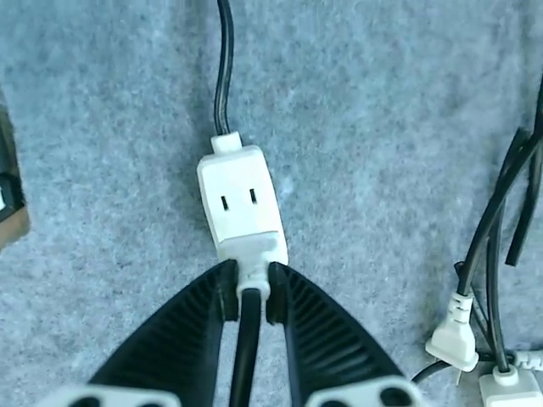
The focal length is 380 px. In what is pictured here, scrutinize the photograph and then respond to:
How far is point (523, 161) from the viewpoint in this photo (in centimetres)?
17.2

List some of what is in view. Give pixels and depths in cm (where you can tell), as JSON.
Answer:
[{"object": "white outlet socket", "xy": [242, 199], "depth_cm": 15.6}, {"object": "white two-prong plug", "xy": [252, 253]}, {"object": "loose white plug", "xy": [451, 340], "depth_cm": 19.3}]

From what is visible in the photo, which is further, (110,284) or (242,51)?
(110,284)

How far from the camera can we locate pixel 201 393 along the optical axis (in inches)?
3.16

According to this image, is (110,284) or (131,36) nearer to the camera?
(131,36)

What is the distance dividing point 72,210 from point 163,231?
0.039m

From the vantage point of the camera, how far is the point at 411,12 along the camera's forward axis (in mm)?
160

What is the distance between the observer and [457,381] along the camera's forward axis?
0.717 ft

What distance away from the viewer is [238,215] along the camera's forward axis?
0.516 ft

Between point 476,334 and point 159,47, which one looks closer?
point 159,47

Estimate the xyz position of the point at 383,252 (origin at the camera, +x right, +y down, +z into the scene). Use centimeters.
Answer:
(5.1, 2.4, 19.0)

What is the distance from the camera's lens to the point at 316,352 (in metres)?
0.090

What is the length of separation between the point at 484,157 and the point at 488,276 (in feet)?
0.204

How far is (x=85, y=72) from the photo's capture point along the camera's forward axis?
0.153m

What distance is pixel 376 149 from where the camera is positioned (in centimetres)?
17.5

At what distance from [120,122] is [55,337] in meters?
0.108

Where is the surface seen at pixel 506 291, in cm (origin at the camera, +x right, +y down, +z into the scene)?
(12.1, 4.7, 20.6)

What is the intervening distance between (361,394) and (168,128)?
0.127m
